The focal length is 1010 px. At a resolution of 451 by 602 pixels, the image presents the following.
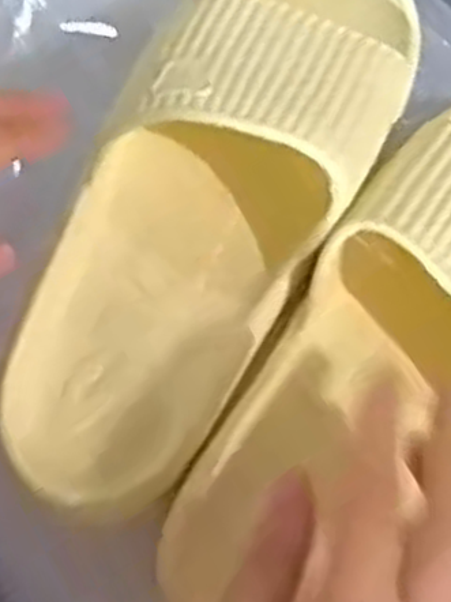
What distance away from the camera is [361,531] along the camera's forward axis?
0.304 metres

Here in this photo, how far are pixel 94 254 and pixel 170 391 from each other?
0.198 ft

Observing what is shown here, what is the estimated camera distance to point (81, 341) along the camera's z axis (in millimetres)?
387

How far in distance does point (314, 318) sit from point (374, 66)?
10.2 cm

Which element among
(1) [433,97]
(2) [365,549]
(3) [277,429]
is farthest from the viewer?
(1) [433,97]

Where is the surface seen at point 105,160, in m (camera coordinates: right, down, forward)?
(-0.048, -0.056, 0.396)

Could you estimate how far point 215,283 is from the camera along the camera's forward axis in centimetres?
40.3

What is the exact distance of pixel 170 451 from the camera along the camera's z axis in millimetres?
378

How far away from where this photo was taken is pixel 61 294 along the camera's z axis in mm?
387

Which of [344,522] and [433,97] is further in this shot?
[433,97]

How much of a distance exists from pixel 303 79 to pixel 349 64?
0.024m

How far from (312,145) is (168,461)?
126 millimetres

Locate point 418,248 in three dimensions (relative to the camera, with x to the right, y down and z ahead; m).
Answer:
(0.068, -0.019, 0.361)

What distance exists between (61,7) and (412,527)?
0.267m

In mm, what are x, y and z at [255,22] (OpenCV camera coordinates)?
(12, -109, 389)

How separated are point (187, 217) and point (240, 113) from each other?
0.204 feet

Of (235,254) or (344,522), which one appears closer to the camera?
(344,522)

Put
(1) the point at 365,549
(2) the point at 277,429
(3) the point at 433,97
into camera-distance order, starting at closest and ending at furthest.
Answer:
1. (1) the point at 365,549
2. (2) the point at 277,429
3. (3) the point at 433,97

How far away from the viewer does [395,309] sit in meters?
0.407

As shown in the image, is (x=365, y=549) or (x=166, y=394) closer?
(x=365, y=549)

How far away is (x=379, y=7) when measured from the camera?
0.427 metres

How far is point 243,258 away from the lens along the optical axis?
0.411 meters

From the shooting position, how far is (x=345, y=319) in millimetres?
394
